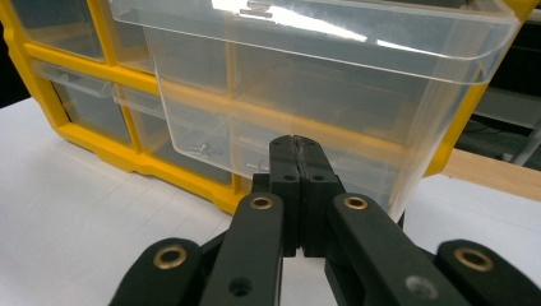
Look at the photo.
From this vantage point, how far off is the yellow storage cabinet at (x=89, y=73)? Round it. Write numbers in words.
Twenty-five centimetres.
